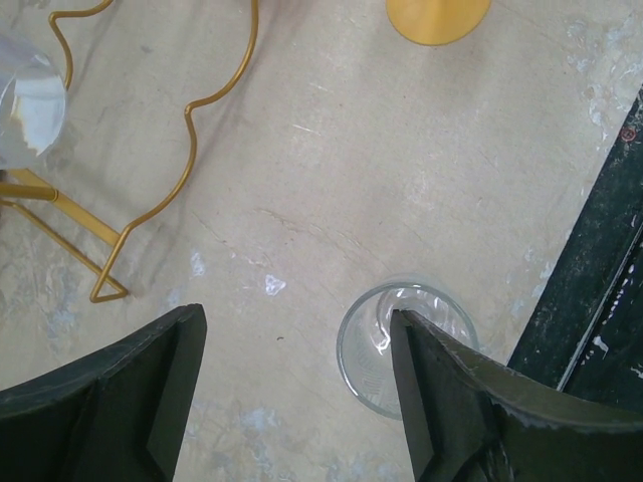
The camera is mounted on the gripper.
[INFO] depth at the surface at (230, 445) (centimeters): 35
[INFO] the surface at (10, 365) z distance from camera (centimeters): 41
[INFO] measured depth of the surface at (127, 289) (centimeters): 38
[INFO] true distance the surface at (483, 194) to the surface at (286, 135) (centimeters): 15
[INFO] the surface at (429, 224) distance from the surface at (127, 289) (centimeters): 26
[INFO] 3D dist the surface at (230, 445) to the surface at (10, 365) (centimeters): 24
